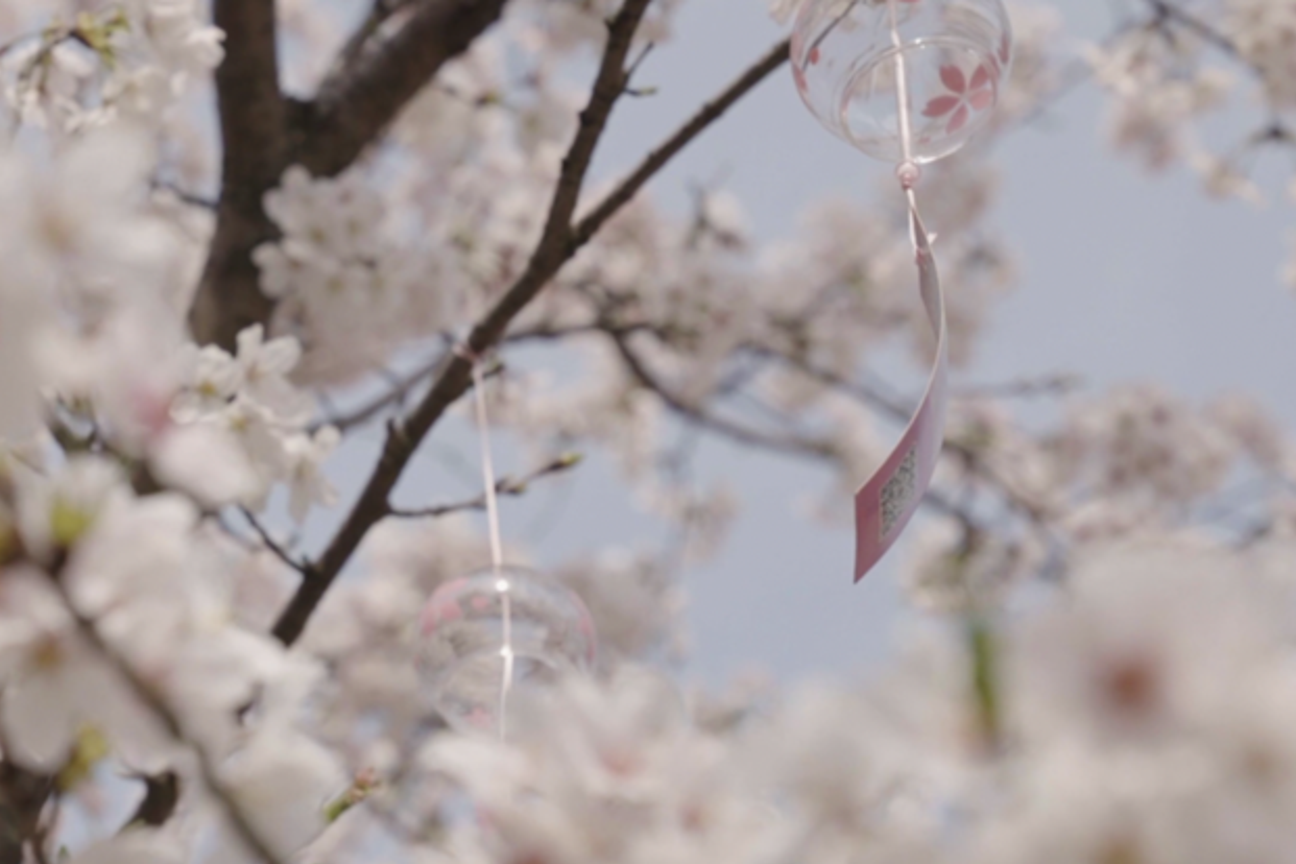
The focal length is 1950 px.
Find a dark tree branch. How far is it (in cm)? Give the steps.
Pixel: (506, 312)
Opposite edges: (274, 631), (781, 42)
Apparent size = √((781 − 274)² + (631 − 42)²) = 777 px
Real size ≈ 38.6 cm
Distance from the camera = focal length × real size ÷ apparent size = 1950 × 38.6 ÷ 777 = 96.9 cm
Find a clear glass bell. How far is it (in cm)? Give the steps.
Pixel: (478, 643)
Opposite edges: (422, 681), (581, 602)
Apparent size = √((581 − 422)² + (681 − 602)²) = 178 px
Real size ≈ 7.8 cm
Distance from the camera = focal length × real size ÷ apparent size = 1950 × 7.8 ÷ 178 = 85.4 cm
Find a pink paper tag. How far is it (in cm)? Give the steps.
Pixel: (917, 437)
Opposite edges: (867, 574), (908, 190)
Apparent size = √((908 − 867)² + (574 − 190)²) = 386 px
Real size ≈ 13.2 cm
Distance from the camera = focal length × real size ÷ apparent size = 1950 × 13.2 ÷ 386 = 66.7 cm
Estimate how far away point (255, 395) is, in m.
0.838
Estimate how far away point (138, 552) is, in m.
0.489
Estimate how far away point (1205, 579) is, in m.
0.443
